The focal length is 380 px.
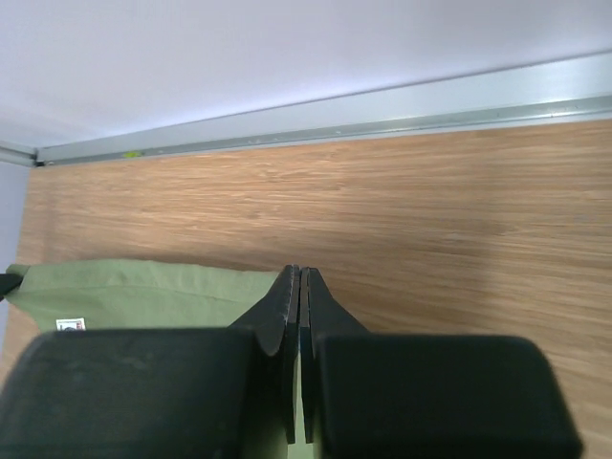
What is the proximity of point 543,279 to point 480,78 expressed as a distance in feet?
0.352

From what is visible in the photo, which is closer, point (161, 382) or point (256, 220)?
point (161, 382)

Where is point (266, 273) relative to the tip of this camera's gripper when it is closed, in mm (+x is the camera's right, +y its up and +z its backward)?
(-25, -12, -102)

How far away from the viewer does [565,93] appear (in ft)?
0.558

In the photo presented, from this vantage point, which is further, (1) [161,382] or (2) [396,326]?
(2) [396,326]

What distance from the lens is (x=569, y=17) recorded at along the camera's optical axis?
14.9 cm

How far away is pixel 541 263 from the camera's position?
169mm

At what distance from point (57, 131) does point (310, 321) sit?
1.655 ft

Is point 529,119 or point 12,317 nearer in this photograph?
point 529,119

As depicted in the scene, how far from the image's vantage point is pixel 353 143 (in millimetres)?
234

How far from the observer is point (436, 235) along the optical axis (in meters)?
0.198

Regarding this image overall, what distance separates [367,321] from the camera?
0.711ft

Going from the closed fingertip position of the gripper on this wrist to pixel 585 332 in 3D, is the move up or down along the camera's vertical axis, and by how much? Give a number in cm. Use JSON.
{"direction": "down", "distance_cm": 2.6}

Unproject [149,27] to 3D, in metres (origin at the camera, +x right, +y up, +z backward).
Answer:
(-0.085, 0.109, -0.200)

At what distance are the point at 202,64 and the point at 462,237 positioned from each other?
187 mm

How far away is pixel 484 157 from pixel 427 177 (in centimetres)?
3.0

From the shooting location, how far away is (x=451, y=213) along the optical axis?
19.5 centimetres

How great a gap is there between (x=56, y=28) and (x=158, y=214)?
173 mm

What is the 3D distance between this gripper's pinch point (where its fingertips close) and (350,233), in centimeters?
8.7

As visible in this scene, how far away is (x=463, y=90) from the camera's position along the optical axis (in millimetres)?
202

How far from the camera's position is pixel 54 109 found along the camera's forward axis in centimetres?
36.0

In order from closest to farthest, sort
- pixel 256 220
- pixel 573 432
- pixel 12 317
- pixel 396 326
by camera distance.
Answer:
pixel 573 432
pixel 396 326
pixel 256 220
pixel 12 317

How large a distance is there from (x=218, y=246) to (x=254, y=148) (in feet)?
0.270

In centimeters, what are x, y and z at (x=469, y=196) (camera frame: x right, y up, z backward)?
(8.2, 1.7, -19.0)

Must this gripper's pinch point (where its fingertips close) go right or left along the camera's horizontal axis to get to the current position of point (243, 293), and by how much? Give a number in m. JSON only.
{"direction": "left", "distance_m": 0.040}

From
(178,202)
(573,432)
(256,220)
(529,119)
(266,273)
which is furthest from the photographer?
(178,202)

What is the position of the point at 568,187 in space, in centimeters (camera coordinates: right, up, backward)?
(11.7, 1.8, -16.6)
